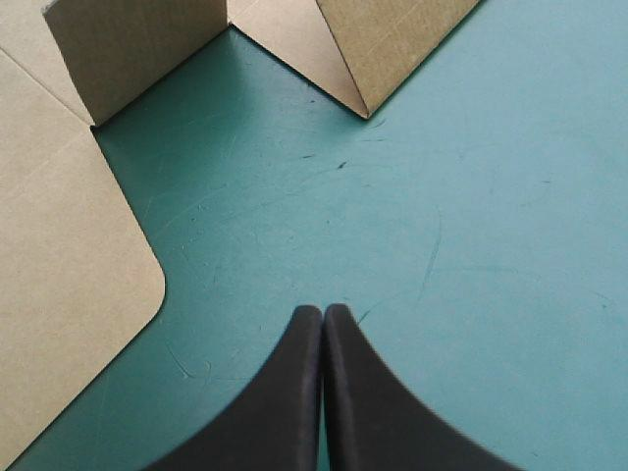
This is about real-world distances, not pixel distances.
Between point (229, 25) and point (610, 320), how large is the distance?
25.0cm

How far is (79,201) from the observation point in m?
0.242

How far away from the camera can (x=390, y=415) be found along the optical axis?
0.239 feet

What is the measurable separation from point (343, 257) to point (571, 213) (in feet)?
0.370

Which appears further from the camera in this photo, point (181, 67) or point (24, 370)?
point (181, 67)

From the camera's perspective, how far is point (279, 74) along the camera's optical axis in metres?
0.271

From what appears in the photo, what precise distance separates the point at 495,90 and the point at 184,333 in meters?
0.202

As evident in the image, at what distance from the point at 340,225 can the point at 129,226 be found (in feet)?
0.336

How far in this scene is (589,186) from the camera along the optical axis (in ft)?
0.795

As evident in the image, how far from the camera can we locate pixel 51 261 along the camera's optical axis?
230 mm

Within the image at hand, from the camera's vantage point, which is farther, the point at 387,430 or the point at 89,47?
the point at 89,47

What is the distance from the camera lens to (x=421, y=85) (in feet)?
0.873

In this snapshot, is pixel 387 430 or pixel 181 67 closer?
pixel 387 430

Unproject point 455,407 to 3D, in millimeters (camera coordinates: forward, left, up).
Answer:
(205, -60, -82)

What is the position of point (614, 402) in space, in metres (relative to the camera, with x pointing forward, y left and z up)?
(0.205, -0.127, -0.080)

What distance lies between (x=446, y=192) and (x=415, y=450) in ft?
0.628

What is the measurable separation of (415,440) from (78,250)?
0.209 metres

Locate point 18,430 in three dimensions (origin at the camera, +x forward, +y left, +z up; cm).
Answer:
(20.3, 12.3, -9.1)

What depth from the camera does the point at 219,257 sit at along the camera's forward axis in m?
0.231

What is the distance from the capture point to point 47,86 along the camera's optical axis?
0.268 meters

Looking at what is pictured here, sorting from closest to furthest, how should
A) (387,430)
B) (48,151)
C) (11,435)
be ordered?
1. (387,430)
2. (11,435)
3. (48,151)

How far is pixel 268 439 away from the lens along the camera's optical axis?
6.6 cm

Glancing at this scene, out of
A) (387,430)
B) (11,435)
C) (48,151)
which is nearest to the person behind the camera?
(387,430)
